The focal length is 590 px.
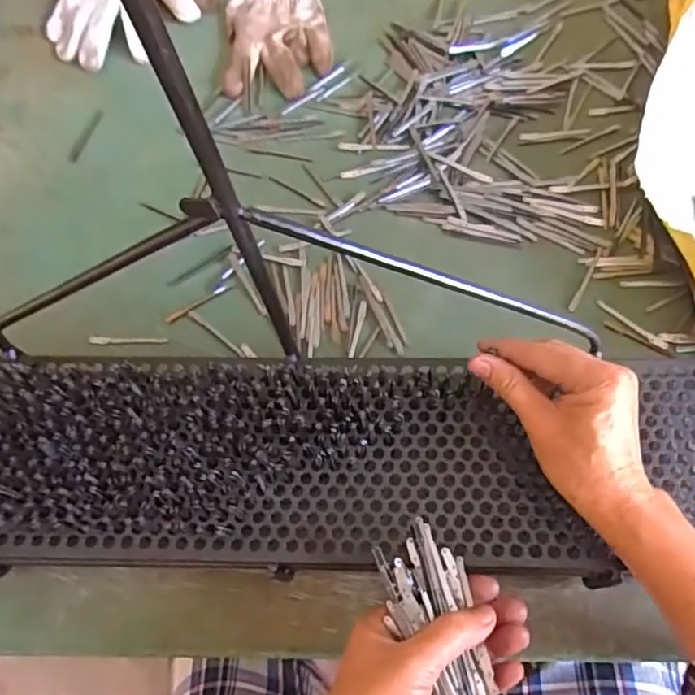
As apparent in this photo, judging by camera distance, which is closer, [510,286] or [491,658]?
[491,658]

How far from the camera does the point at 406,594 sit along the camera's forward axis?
32.2 cm

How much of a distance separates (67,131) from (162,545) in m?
0.476

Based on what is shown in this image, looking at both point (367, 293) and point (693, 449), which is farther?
point (367, 293)

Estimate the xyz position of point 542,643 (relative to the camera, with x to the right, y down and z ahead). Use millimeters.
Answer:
(137, 208, 388)

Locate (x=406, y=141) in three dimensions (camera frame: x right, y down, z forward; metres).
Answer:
(0.060, -0.197, 0.590)

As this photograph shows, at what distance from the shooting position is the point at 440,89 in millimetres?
611

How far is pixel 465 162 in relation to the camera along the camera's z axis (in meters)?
0.573

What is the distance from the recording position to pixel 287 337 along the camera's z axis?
414mm

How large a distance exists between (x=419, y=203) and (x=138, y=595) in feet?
1.322

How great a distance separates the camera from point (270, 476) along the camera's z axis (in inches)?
15.34

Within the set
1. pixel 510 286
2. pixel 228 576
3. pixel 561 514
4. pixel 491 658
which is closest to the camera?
pixel 491 658

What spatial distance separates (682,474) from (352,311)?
0.285 meters

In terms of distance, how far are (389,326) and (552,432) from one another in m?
0.204

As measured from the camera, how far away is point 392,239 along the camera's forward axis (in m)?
0.541

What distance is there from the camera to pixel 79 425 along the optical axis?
1.334 feet

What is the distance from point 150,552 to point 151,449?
6.6 centimetres

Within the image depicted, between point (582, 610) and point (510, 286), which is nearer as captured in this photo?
point (582, 610)

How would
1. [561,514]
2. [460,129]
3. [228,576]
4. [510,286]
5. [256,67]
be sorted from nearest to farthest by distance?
[561,514] < [228,576] < [510,286] < [460,129] < [256,67]

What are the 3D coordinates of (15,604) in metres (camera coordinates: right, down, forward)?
(-0.244, 0.191, 0.444)

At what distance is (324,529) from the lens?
0.372m

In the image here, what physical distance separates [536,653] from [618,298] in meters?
0.296

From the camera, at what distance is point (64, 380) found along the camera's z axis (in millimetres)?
427
